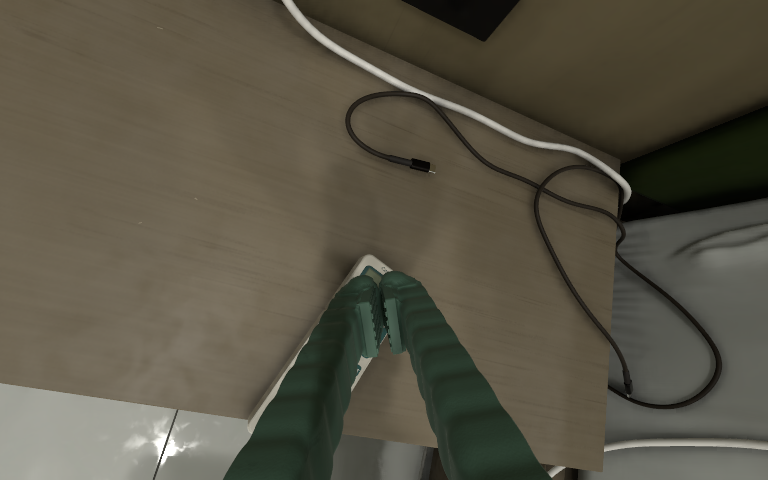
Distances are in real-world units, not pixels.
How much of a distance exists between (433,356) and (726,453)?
1.334 feet

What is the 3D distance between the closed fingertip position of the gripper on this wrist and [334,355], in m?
0.09

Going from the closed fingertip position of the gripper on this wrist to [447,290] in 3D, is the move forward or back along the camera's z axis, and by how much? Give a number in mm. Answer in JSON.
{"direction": "forward", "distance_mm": 104}

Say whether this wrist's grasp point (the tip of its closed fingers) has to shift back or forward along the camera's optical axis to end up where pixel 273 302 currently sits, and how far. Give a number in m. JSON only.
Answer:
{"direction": "forward", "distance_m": 0.053}

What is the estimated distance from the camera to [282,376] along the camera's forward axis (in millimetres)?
258

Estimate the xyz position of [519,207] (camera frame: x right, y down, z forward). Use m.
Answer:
(0.143, -0.034, 0.378)

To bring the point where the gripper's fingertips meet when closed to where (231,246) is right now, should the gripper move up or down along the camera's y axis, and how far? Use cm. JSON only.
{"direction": "up", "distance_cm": 3.8}

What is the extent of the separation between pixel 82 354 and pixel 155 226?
3.77 inches

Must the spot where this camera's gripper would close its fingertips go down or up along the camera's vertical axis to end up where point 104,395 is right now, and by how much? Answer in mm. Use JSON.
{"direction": "down", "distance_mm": 61}

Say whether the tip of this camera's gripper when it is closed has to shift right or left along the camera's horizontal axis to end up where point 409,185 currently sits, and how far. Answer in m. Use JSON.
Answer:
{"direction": "right", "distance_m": 0.026}

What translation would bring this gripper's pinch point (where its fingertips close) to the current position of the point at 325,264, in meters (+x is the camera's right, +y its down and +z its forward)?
(-0.047, -0.022, 0.071)

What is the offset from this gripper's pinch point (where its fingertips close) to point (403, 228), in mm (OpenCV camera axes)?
(20, -53, 100)

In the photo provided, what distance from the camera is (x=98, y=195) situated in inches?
10.13

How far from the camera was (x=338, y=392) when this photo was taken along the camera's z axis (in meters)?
0.14

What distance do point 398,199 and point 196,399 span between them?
225 millimetres

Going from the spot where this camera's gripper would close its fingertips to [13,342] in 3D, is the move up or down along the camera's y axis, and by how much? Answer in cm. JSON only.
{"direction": "down", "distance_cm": 2.3}

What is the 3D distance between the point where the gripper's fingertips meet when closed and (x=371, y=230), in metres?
0.10

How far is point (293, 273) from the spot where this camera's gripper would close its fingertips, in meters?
0.10

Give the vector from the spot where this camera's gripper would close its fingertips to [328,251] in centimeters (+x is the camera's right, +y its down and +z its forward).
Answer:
(-4.5, -3.3, 7.4)

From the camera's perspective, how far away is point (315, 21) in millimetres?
339
